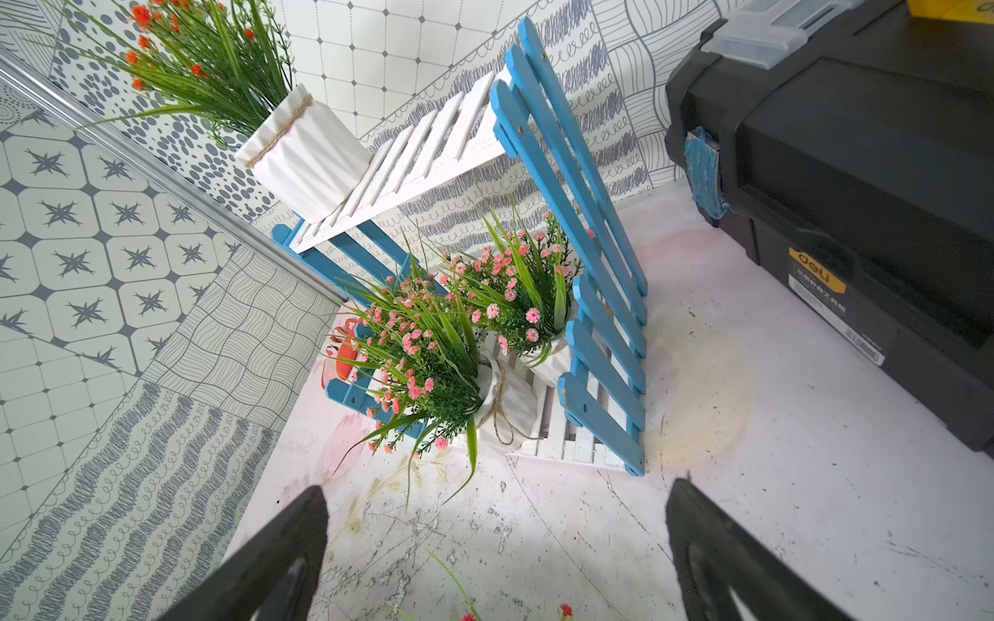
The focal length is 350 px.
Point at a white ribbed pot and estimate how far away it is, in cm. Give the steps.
Location: (302, 153)
Endpoints: (275, 193), (339, 120)
Apparent size = √((339 - 275)² + (193 - 120)²) = 97 px
Physical size ≈ 8.3 cm
Depth = focal length × physical size / apparent size = 350 × 8.3 / 97 = 29.9 cm
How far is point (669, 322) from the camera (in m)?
0.38
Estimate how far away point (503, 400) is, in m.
0.35
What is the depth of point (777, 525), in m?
0.25
